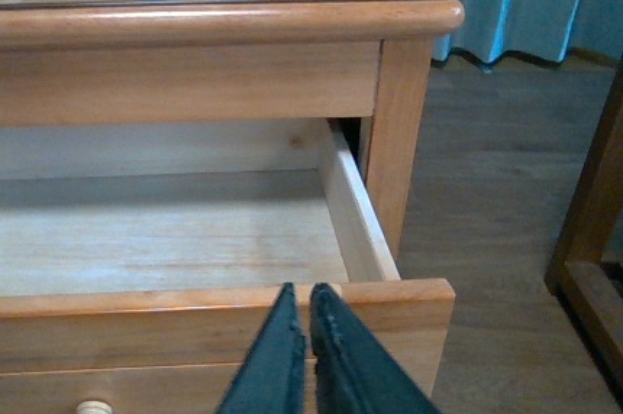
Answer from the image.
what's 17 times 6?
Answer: 17 times 6 is 102.
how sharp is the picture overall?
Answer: It's a bit soft and low-res, but the main shapes are still clear.
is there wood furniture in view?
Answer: Yes, there is.
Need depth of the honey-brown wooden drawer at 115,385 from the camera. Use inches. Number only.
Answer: 11.8
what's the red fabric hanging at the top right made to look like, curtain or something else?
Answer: It looks like a curtain, but it's blue, not red.
